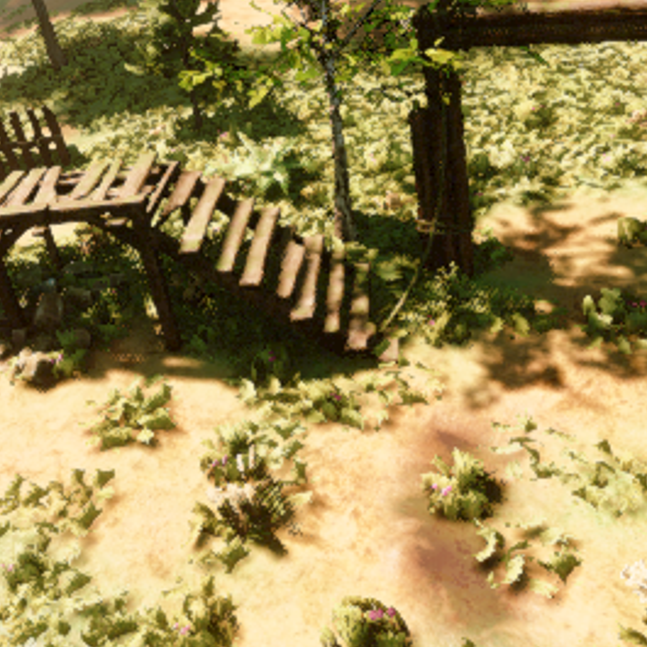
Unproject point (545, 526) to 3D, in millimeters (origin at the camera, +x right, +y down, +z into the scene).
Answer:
(1820, 1653, 7537)

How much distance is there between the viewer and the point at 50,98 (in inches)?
667

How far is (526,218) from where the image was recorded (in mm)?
11060

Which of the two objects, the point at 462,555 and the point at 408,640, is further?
the point at 462,555

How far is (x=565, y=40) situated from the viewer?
25.9 ft

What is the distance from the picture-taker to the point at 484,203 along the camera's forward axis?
1129 centimetres

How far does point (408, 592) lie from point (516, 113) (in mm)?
9044

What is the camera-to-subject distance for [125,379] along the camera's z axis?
360 inches

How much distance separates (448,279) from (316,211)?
230cm

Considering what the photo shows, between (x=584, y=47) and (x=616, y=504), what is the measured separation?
1158cm

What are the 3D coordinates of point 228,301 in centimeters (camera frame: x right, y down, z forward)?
(-124, -32, 990)

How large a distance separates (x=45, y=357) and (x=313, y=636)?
4411mm

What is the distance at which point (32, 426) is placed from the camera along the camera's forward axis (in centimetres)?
864

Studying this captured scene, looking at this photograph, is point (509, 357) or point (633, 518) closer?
point (633, 518)

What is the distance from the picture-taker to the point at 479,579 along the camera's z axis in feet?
23.5

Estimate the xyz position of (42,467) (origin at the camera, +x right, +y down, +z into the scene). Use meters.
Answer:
(-3.00, 1.49, 8.23)

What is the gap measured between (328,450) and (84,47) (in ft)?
48.3

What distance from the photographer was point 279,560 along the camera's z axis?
292 inches

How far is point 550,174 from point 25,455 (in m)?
8.22

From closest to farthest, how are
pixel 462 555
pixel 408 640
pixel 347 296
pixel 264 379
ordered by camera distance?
pixel 408 640 < pixel 462 555 < pixel 264 379 < pixel 347 296

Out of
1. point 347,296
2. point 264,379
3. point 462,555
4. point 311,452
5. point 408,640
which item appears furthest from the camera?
point 347,296

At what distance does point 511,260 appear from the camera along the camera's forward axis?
34.3 ft
